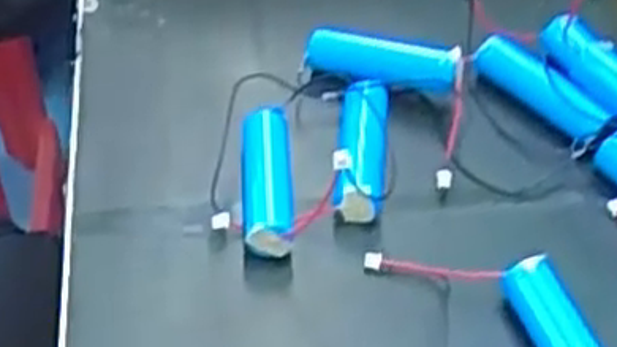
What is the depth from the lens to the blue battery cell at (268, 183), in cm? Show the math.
Edges: (265, 107), (269, 259)
Physical size across the line of sight ≈ 4.5 cm
Apparent size = √((269 - 265)² + (259 - 107)²) = 152 px
Focal length ≈ 1110 px
Depth = focal length × physical size / apparent size = 1110 × 4.5 / 152 = 32.9 cm
